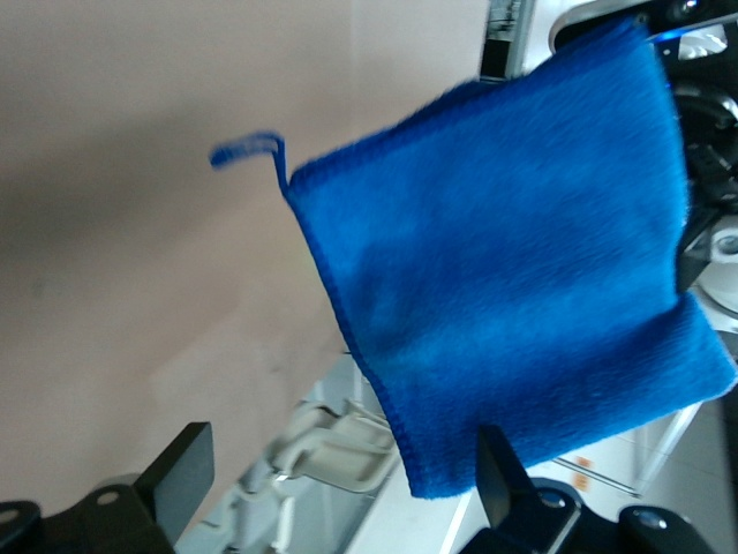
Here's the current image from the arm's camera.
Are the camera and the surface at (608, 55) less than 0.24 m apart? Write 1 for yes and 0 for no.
1

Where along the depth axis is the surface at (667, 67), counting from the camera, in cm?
26 cm.

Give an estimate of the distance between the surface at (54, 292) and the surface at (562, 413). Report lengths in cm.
46 cm.

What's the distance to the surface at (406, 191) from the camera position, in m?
0.17 m.

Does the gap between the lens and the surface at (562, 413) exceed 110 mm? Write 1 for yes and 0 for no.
1

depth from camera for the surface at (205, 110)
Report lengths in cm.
53 cm.

